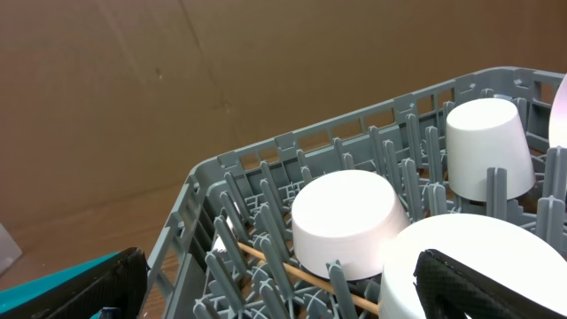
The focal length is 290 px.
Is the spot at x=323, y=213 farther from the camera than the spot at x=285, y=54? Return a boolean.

false

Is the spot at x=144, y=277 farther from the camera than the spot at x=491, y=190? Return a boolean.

false

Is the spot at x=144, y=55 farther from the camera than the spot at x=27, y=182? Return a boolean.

false

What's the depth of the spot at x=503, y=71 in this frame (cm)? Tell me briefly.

The spot at x=503, y=71 sits 39.5 cm from the camera.

